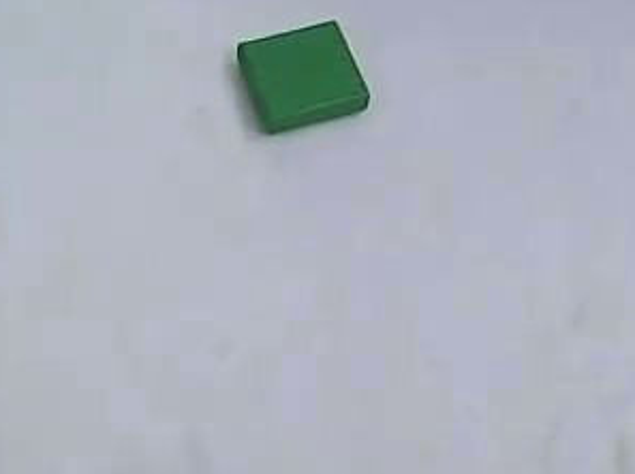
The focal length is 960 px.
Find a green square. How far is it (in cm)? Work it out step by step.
Position in the image: (300, 75)
Endpoints: (249, 89), (353, 63)
Apparent size = sqrt((353 - 249)^2 + (89 - 63)^2) = 107 px
Physical size ≈ 3.6 cm
Depth = focal length * physical size / apparent size = 960 * 3.6 / 107 = 32.3 cm
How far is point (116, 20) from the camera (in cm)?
34.0
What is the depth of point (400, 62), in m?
0.325
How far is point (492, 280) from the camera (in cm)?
28.7
